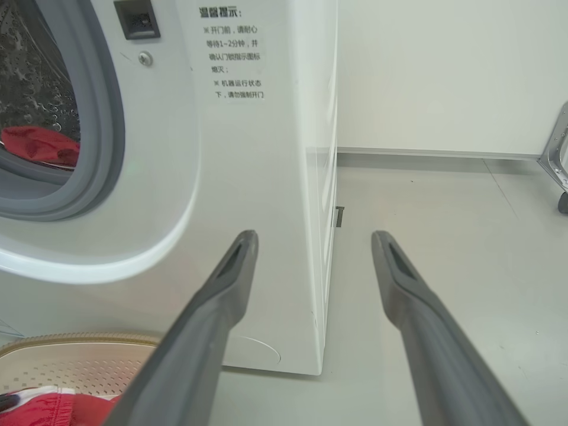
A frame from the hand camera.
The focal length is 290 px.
**Given 310 mm, is the washing machine seen at (255, 177) nearer the camera than that?**
Yes.

**How do point (248, 160) and point (245, 252) compare, which is closer to the camera? Reply in plain English.**
Point (245, 252) is nearer the lens.

**how far is it point (245, 252) to the washing machine seen at (255, 177)
Reply in plain English.**
Estimated: 125 mm.

**Which of point (215, 202) and point (458, 128) is the camera farther from? Reply in plain English.**
That would be point (458, 128).

**Does point (138, 215) appear deeper in the image than point (474, 323)?**
No.

